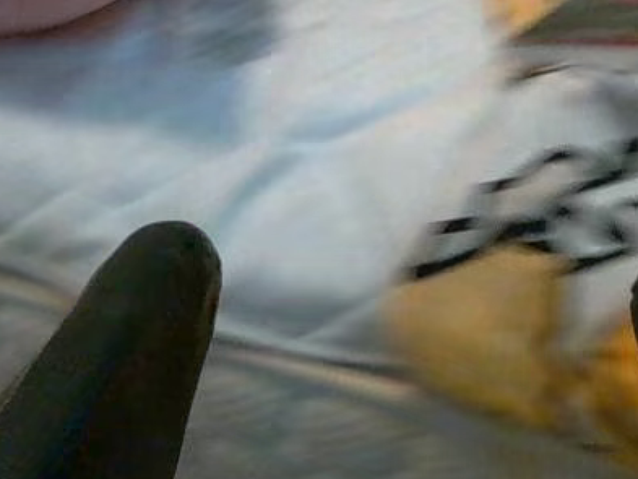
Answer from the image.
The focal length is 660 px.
### Checking: how far is the spot at pixel x=267, y=51 from my camera right now?
Options: 0.40 m | 0.65 m
0.40 m

### What is the depth value of the spot at pixel x=489, y=470?
Options: 0.31 m | 0.50 m
0.31 m

### Compared to the spot at pixel x=482, y=182, how much farther from the lens is the spot at pixel x=46, y=220?
Options: 0.02 m | 0.07 m | 0.01 m | 0.04 m
0.07 m

### How far away does the spot at pixel x=103, y=192 sit from the point where this was shot?
Options: 0.36 m | 1.27 m | 0.55 m | 0.84 m
0.36 m

